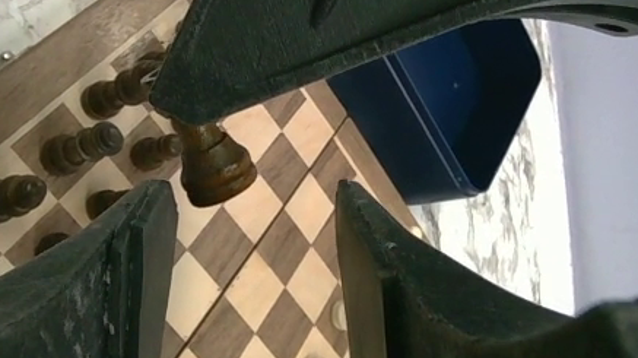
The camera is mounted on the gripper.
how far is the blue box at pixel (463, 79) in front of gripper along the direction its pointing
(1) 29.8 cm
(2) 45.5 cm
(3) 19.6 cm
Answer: (1)
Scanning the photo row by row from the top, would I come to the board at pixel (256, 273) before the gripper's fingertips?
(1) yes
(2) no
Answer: (2)
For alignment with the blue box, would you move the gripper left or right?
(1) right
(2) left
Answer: (1)
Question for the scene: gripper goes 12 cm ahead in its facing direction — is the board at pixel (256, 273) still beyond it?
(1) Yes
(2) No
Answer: (2)
